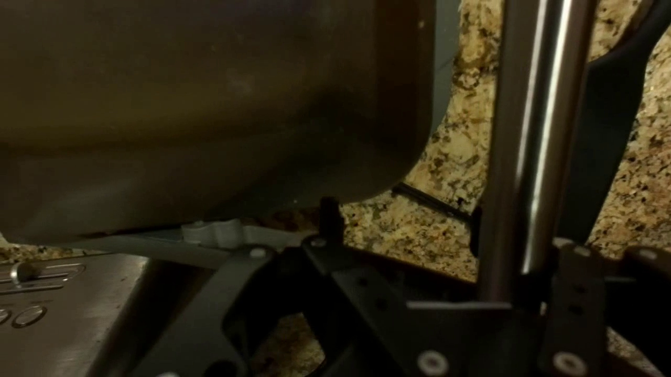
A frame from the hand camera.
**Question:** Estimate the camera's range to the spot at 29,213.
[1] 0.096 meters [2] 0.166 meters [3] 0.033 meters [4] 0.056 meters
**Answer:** 2

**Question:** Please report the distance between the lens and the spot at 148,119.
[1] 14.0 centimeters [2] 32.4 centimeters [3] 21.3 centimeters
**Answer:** 1

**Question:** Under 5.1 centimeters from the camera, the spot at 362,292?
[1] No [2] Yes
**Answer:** 1

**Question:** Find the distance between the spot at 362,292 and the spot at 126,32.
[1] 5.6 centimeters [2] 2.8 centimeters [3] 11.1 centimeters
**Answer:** 3

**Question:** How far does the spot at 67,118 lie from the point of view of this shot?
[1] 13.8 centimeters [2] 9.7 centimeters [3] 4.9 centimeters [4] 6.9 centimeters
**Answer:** 1

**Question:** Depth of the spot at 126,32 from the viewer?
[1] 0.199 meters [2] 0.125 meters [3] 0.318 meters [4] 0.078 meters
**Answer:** 2

